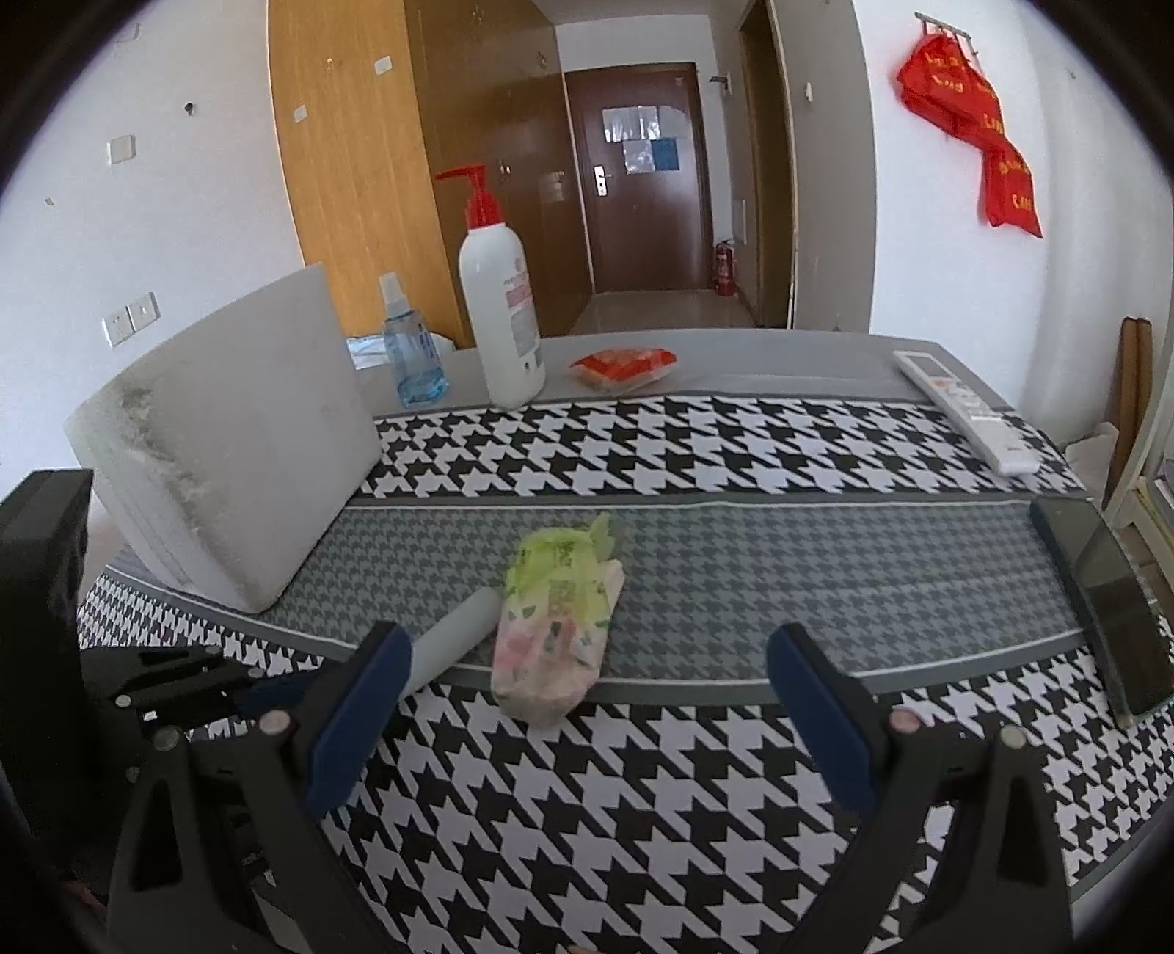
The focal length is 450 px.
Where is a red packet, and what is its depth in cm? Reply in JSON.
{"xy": [624, 363], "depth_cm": 34.1}
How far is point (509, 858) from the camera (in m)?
0.11
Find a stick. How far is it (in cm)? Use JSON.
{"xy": [458, 638], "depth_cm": 17.6}
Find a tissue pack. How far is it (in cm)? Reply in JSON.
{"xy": [558, 631], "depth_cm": 15.2}
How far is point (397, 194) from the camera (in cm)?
107.5
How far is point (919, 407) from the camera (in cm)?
28.8
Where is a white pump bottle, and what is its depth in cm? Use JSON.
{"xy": [502, 323], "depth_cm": 31.1}
